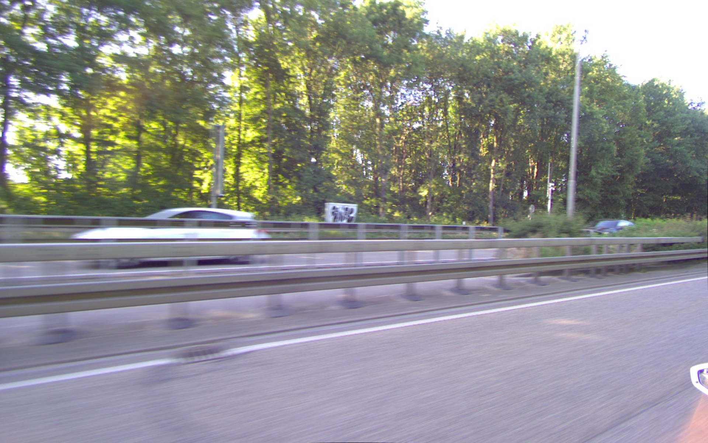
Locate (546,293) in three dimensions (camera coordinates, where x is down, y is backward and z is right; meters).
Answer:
(1.43, -7.84, 4.11)

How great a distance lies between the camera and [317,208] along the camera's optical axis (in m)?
27.1

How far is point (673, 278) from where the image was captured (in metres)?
10.2

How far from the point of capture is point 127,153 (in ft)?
82.1

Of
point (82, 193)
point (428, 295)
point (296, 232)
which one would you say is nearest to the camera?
point (428, 295)

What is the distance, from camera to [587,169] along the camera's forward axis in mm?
40062

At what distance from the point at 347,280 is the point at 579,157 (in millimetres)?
44562

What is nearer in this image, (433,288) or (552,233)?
(433,288)

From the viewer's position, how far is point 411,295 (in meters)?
6.81

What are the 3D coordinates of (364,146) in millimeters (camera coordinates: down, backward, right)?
(-6545, -32003, 701)

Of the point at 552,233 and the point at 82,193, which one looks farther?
the point at 82,193

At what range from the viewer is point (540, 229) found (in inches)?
456

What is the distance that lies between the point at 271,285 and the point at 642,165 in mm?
53100

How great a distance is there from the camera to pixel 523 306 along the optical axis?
6514 millimetres

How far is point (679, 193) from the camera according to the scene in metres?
52.7

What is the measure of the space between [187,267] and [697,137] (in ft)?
197

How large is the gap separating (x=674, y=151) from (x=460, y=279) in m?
51.7

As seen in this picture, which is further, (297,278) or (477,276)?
(477,276)

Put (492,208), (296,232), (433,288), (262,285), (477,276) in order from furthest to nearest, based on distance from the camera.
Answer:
(492,208), (296,232), (477,276), (433,288), (262,285)

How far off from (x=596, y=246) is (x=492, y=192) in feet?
96.1

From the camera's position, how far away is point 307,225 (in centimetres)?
876

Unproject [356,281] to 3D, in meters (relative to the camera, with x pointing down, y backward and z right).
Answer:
(0.88, -5.89, -0.01)

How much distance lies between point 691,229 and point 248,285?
54.1 feet
